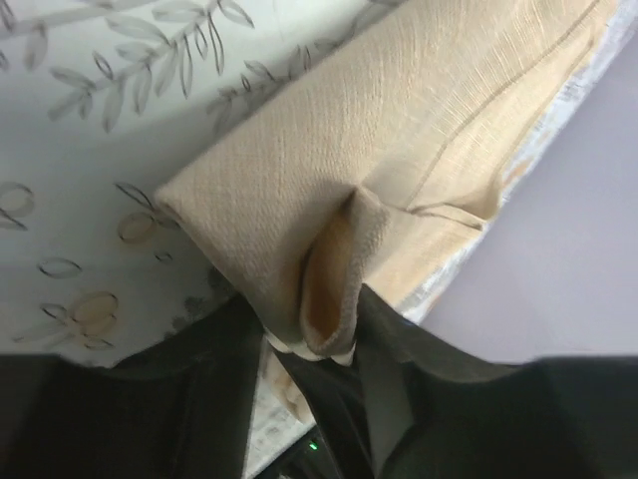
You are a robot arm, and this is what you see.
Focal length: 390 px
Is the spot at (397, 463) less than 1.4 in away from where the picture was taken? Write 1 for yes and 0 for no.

0

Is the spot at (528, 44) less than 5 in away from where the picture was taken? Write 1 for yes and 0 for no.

0

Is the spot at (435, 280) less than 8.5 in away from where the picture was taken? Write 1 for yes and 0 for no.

0

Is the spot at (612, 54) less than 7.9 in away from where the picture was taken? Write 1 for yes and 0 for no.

0

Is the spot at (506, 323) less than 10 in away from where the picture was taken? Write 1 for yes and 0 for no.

0

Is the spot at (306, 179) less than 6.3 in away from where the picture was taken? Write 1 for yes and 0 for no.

1

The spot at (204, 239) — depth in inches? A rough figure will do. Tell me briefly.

The spot at (204, 239) sits 4 in from the camera.

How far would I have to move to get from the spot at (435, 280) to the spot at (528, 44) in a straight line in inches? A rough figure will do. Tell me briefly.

The distance separating the spot at (435, 280) and the spot at (528, 44) is roughly 13 in.

